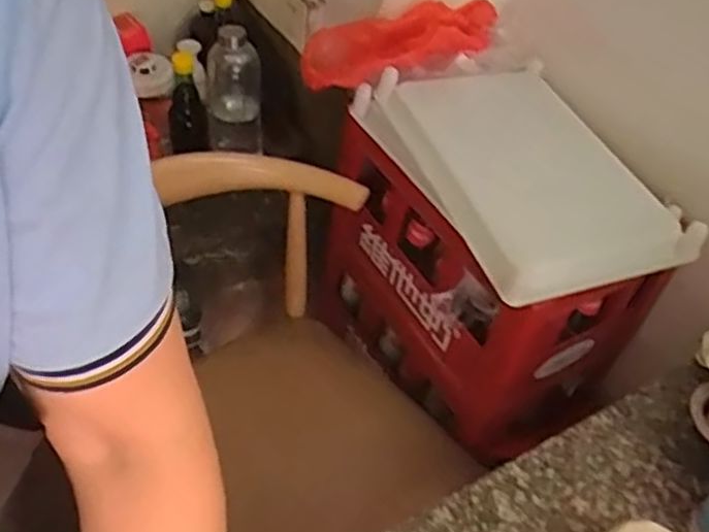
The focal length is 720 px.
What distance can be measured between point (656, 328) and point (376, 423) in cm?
41.6

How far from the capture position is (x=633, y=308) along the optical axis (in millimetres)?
1027

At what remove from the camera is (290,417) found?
3.458 ft

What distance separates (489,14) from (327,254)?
0.46 m

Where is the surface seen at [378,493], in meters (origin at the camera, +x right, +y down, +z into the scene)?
(0.032, 0.306, 0.972)

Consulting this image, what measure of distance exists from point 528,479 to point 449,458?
341 millimetres

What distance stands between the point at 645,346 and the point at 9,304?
0.95m

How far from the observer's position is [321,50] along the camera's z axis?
99.7 centimetres

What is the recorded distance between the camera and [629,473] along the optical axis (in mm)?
685

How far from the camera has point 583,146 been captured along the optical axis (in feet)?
3.13

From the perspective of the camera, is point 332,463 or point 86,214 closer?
point 86,214

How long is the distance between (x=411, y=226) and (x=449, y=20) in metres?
0.29

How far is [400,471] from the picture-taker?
0.99 m

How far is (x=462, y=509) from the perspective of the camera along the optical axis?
647 mm

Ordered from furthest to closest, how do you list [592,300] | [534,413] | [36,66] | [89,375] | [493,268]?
[534,413] → [592,300] → [493,268] → [89,375] → [36,66]

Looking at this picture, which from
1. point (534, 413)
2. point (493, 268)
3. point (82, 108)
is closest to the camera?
point (82, 108)

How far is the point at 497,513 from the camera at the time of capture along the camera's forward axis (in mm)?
648

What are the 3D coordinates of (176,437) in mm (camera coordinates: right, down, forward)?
(-84, 81, 339)

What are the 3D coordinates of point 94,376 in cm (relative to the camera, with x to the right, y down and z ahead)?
(-10.7, 4.6, 29.4)

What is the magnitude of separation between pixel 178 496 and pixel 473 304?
0.67 meters

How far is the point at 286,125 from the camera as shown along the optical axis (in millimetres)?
1368

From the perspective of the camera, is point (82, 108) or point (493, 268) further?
point (493, 268)

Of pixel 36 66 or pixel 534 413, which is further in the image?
pixel 534 413
